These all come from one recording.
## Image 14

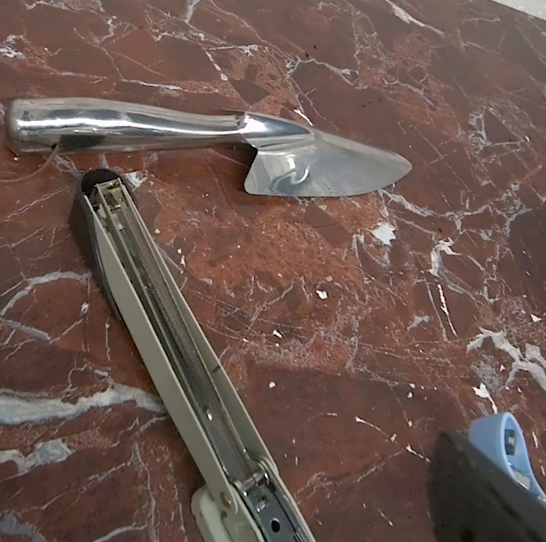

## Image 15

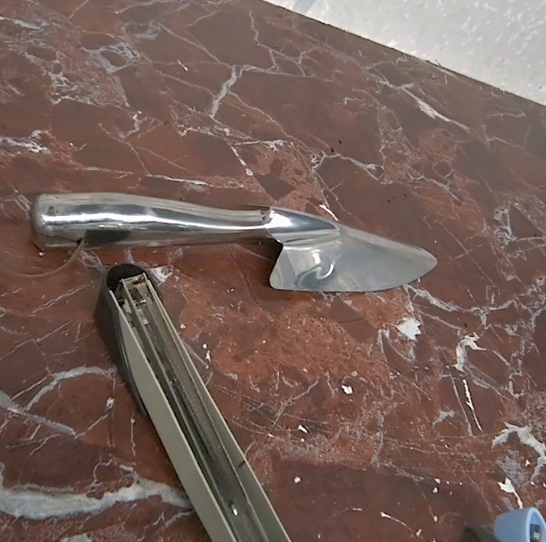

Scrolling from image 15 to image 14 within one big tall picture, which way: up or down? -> down
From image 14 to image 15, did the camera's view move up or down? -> up
